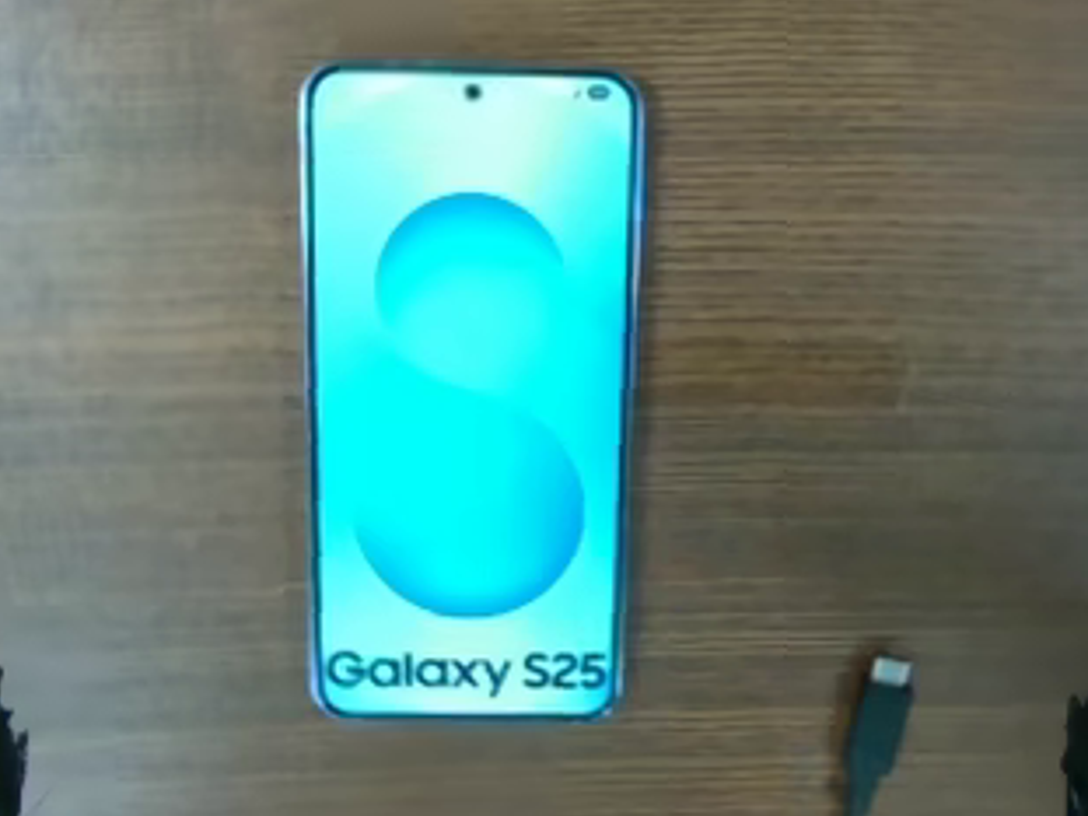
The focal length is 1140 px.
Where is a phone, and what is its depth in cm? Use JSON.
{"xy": [467, 159], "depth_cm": 24.0}
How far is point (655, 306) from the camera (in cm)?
25.5
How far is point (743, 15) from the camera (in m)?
0.245
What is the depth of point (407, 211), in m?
0.241
